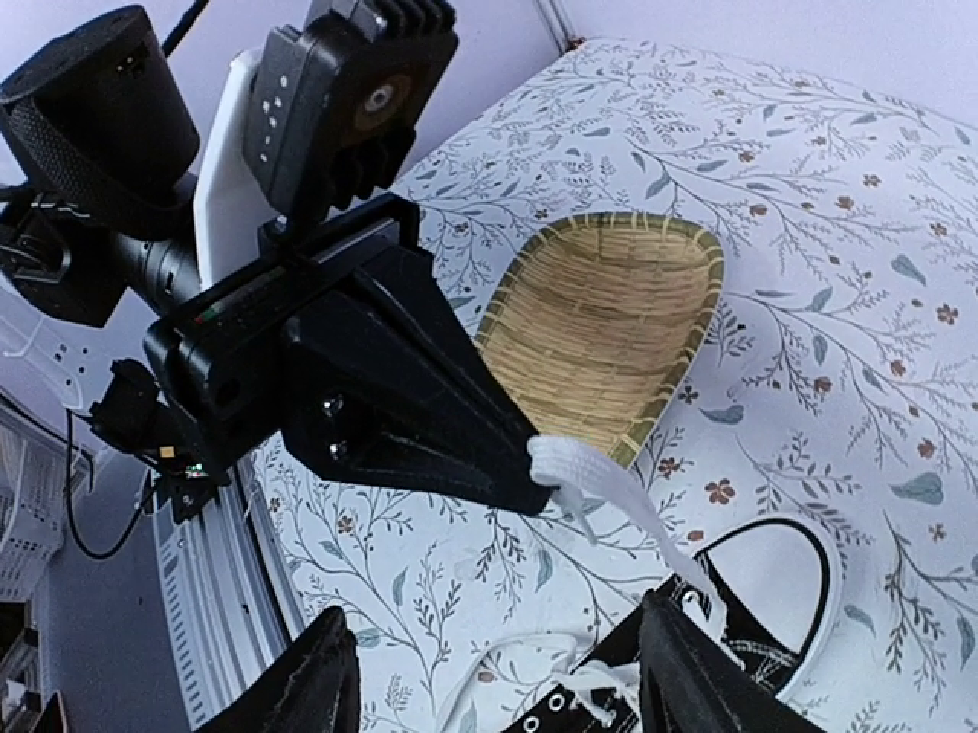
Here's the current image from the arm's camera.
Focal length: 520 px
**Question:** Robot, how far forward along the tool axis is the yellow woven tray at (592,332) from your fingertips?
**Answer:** 28.2 centimeters more.

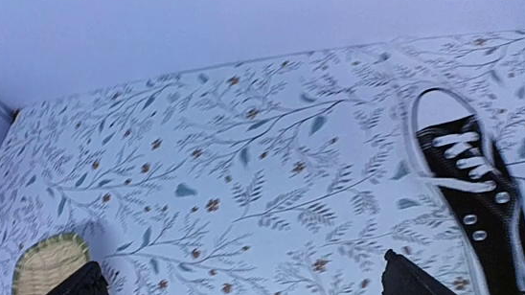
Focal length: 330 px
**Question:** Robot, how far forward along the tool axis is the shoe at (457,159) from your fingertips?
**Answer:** 15.0 centimeters more.

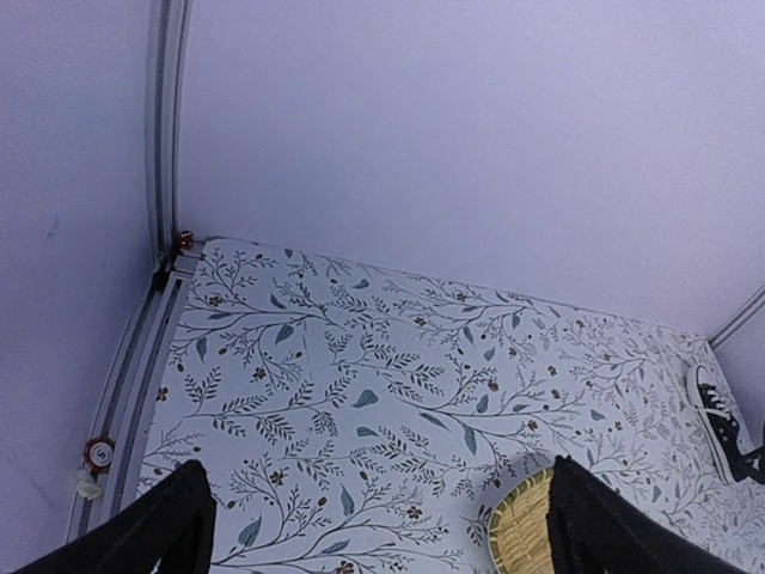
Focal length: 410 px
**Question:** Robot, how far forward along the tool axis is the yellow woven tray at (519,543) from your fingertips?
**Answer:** 13.6 centimeters more.

